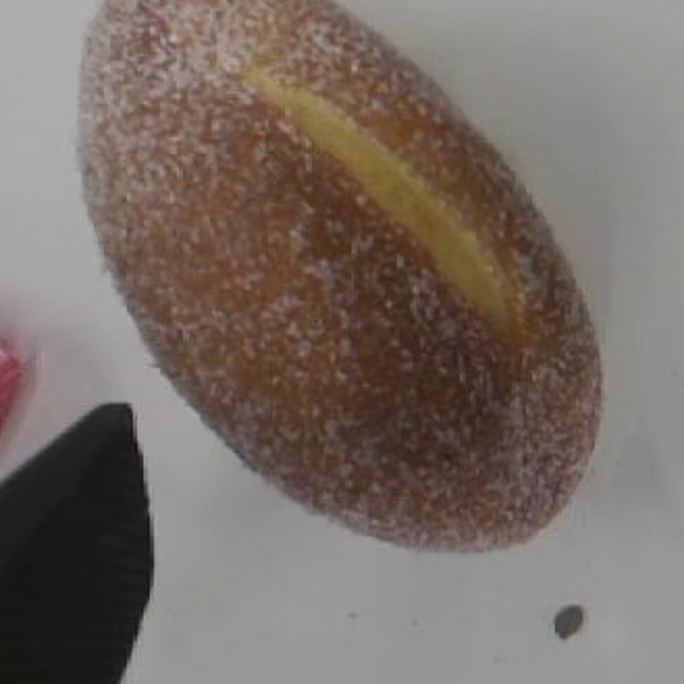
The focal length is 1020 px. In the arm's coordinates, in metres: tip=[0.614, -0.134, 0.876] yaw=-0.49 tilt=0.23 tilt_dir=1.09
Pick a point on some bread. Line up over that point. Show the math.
Bread: pixel (335, 250)
Spot straight below the gripper: (434, 360)
Error right in the picture ≈ -0.013 m
Error up in the picture ≈ 0.017 m
Picture right, in the arm's axes = (cos(yaw), sin(yaw)) = (cos(-0.49), sin(-0.49)) = (0.882, -0.471)
Picture up, in the arm's axes = (-sin(yaw), cos(yaw)) = (0.471, 0.882)
Move = error right × picture right + error up × picture up = -0.013 × (0.882, -0.471) + 0.017 × (0.471, 0.882) = (-0.003, 0.021) m
Target = tip + move = (0.614, -0.134) + (-0.003, 0.021) = (0.611, -0.113) m
Length of the move = √((-0.003)² + 0.021²) = 0.021 m
Lined up before the move (within 0.02 m)? 0.021 ≥ 0.02, so no
